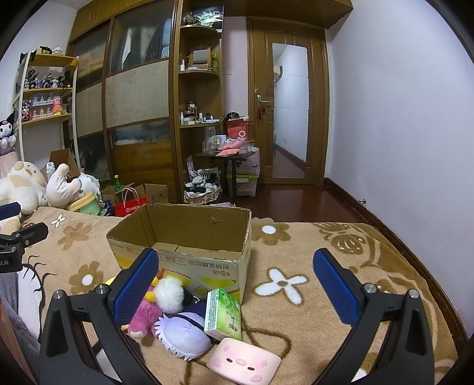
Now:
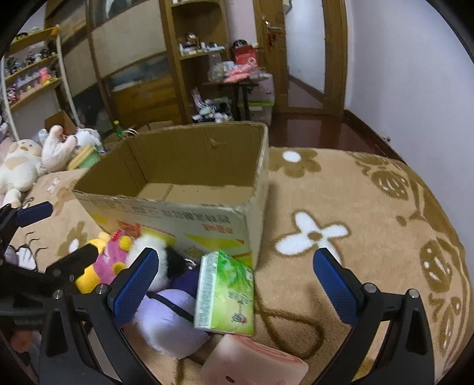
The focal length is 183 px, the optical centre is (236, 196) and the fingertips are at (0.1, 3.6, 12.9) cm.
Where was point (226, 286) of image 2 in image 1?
[225, 307]
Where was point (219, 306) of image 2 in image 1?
[220, 318]
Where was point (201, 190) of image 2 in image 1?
[200, 252]
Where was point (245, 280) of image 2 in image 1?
[235, 307]
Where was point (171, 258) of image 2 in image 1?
[185, 292]
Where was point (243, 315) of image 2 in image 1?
[235, 326]
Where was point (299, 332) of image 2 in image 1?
[273, 342]
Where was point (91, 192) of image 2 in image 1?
[125, 241]
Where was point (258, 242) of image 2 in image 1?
[243, 286]
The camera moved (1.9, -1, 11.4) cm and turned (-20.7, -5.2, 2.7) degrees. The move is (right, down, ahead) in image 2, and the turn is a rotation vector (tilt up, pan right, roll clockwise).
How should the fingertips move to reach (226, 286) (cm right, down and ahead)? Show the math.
Match in image 1: (225, 307)
Lens distortion: too large to triangulate
Depth by eye ≈ 13.9 cm
Right of the camera ≈ -0.8 cm
Down from the camera ≈ 7.4 cm
Offset = (right, down, depth) - fingertips = (-0.8, 7.4, 13.9) - (0.1, 3.6, 12.9) = (-0.9, 3.8, 1.0) cm
Between the fingers? no
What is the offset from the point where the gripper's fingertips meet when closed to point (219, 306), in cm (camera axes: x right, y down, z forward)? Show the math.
Match in image 1: (220, 318)
Lens distortion: too large to triangulate
Depth by eye ≈ 12.3 cm
Right of the camera ≈ -1.3 cm
Down from the camera ≈ 8.5 cm
Offset = (right, down, depth) - fingertips = (-1.3, 8.5, 12.3) - (0.1, 3.6, 12.9) = (-1.4, 4.9, -0.6) cm
Between the fingers? no
